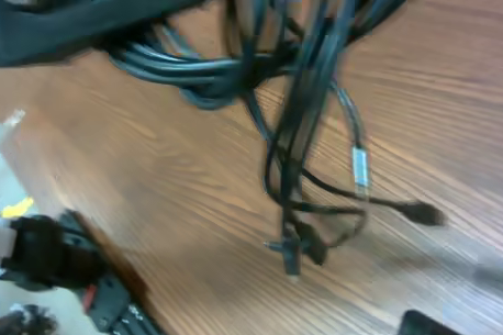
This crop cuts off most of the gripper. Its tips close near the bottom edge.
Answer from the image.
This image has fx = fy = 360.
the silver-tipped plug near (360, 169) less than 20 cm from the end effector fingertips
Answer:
no
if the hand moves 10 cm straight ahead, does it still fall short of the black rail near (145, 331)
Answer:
yes
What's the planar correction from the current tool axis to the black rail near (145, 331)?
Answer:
Shift 0.111 m left and 0.285 m down.
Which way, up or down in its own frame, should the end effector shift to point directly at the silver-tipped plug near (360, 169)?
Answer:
It's down.
